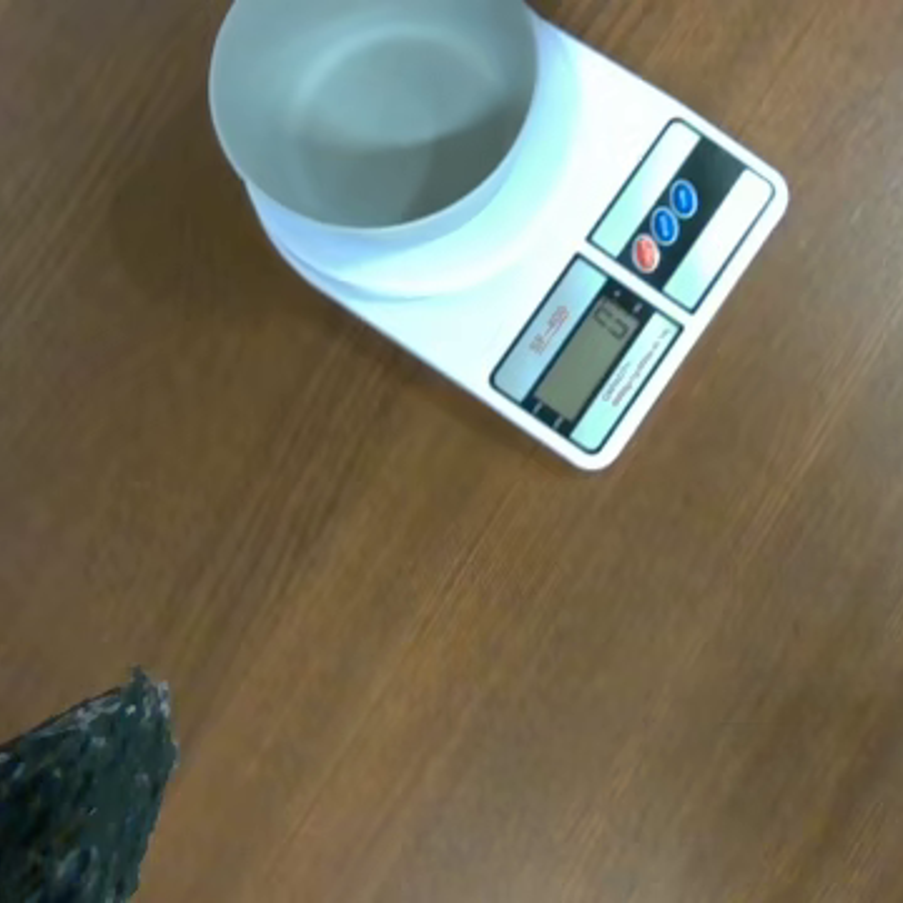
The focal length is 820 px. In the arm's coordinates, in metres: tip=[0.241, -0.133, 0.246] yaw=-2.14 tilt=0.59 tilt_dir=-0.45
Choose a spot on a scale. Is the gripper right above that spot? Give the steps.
Scale: pixel (630, 214)
Spot straight below the gripper: (606, 611)
Error right in the image ≈ 0.011 m
Error up in the image ≈ 0.167 m
Image right, in the arm's axes = (cos(yaw), sin(yaw)) = (cos(-2.14), sin(-2.14)) = (-0.539, -0.842)
Image up, in the arm's axes = (-sin(yaw), cos(yaw)) = (0.842, -0.539)
Move = error right × image right + error up × image up = 0.011 × (-0.539, -0.842) + 0.167 × (0.842, -0.539) = (0.135, -0.099) m
Target = tip + move = (0.241, -0.133) + (0.135, -0.099) = (0.376, -0.232) m
Distance to move = √(0.135² + (-0.099)²) = 0.167 m
Lined up (within 0.02 m)? 0.167 ≥ 0.02, so no
